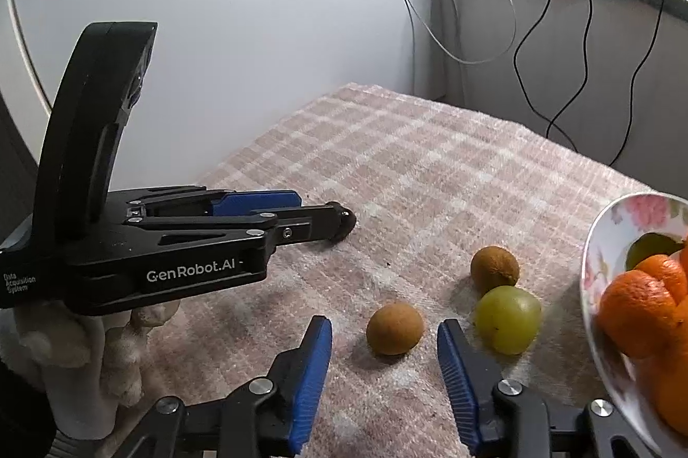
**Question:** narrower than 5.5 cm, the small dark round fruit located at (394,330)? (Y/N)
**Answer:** Y

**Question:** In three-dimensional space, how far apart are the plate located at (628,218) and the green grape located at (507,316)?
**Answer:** Roughly 11.0 cm

